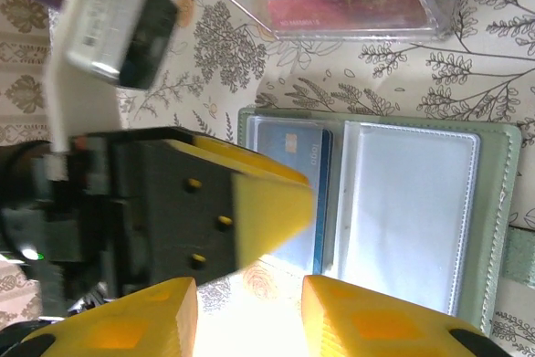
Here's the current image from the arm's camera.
> Determine the axial distance between the fingertips and the blue credit card.
11.8 cm
> Give the two-axis move, ignoring depth, that centers the gripper on the pale green card holder at column 499, row 139.
Right by 10.2 cm, then up by 1.8 cm
> How far to the left or right of where the gripper is pointing is the blue credit card?
Right by 3.2 cm
> gripper pushed 10 cm where it points... still short of the pale green card holder at column 499, row 139? Reply YES or NO.
NO
